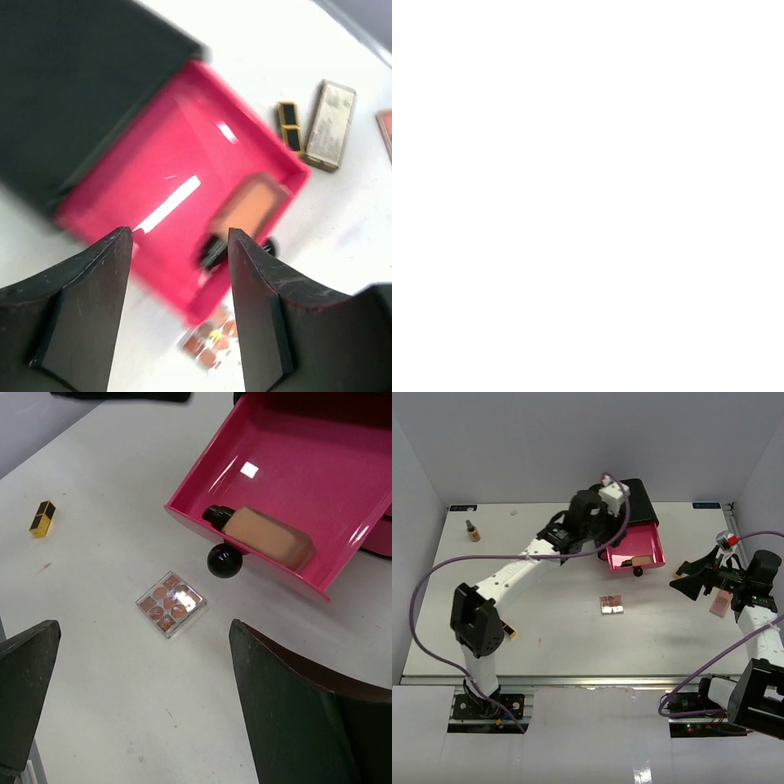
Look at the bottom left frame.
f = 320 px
Input: Is the drawer seen at (321, 490) left or right of the gripper, and by how much?
Output: 14.5 centimetres to the right
Input: Given the gripper's current pointing direction, how far ahead of the fingertips is the drawer seen at (321, 490)?
Output: 15.8 centimetres
